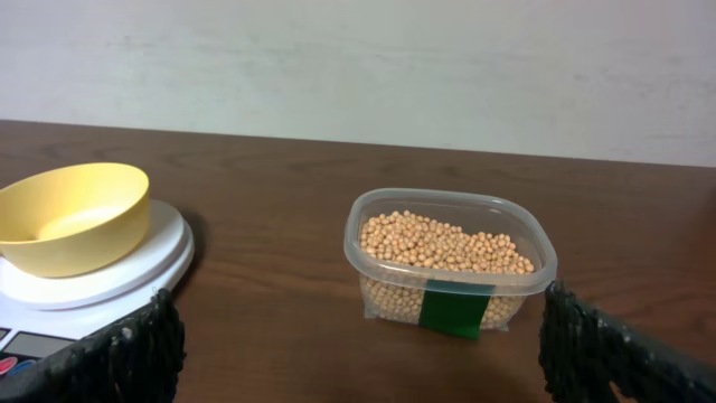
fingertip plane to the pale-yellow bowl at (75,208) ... 9 in
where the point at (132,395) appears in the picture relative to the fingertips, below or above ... below
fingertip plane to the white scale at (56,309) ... 5 in
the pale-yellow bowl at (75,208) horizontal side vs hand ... left
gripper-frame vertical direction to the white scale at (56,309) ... down
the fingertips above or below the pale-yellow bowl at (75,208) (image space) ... below
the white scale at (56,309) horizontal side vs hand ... left
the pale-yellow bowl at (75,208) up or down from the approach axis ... down
